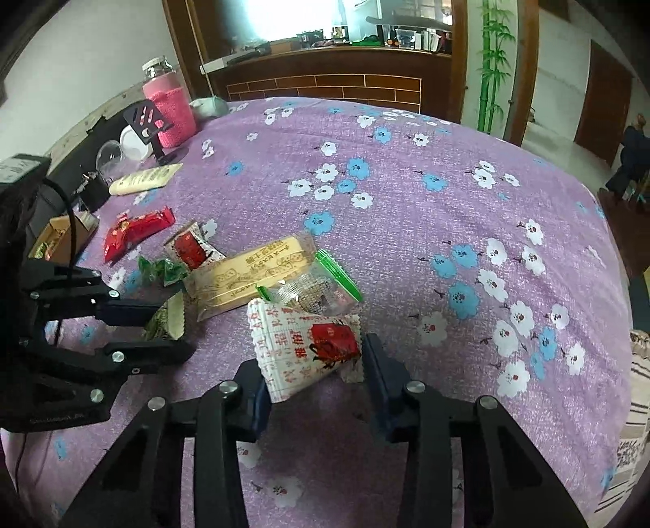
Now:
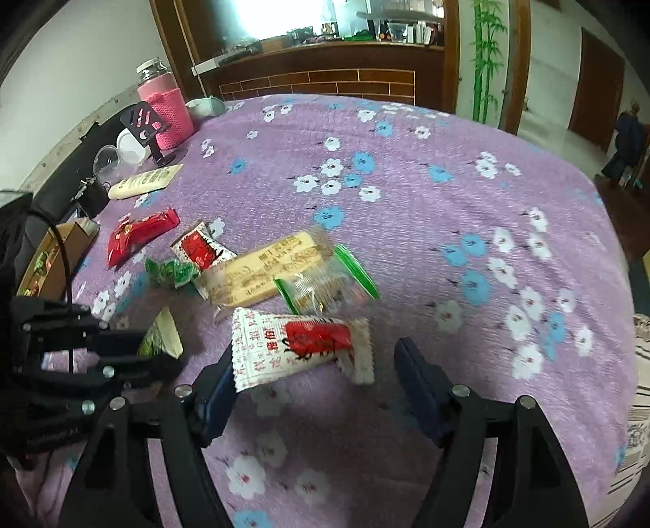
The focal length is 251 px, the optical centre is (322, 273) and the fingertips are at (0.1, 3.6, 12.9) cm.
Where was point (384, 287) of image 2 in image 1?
[368, 296]
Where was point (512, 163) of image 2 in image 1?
[511, 173]
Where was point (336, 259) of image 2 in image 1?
[320, 265]
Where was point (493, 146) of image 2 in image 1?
[493, 155]
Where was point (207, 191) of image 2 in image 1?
[203, 191]
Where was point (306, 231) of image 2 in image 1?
[294, 236]
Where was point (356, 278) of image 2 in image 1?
[340, 283]
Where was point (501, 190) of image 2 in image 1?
[498, 201]
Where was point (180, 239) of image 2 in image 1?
[173, 238]
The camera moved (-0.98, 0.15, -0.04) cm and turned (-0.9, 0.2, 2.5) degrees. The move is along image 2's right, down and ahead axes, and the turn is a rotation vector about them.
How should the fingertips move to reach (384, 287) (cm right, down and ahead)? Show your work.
Match in image 1: (368, 296)
Lens distortion: small
Without the rotation = (368, 296) rotated by (0.9, -0.2, -2.5) degrees = (368, 290)
Disparity in x = 368 − 384 = -16 px
Pixels from centre = 368 − 322 = 46 px
Depth = (focal length × move right − pixels from centre × move ahead) / disparity = (251 × (-0.98) − 46 × (-0.04)) / (-16) = (-245.98 − (-1.84)) / (-16) = -244.14 / (-16) = 15.3 cm
Right of the camera = (x − centre x) × depth / focal length = (384 − 322) × 15.3 / 251 = 3.8 cm
Down from the camera = (y − centre y) × depth / focal length = (287 − 273) × 15.3 / 251 = 0.9 cm
Offset = (right, down, depth) − fingertips = (3.8, 0.9, 15.3) − (0.1, 3.6, 12.9) = (3.7, -2.7, 2.4) cm
Between the fingers? no
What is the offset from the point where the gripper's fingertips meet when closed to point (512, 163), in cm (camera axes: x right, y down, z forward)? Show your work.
Match in image 1: (511, 173)
Lens distortion: too large to triangulate
Depth ≈ 17.7 cm
Right of the camera ≈ 18.9 cm
Down from the camera ≈ -11.0 cm
Offset = (right, down, depth) − fingertips = (18.9, -11.0, 17.7) − (0.1, 3.6, 12.9) = (18.8, -14.6, 4.8) cm
Between the fingers? no
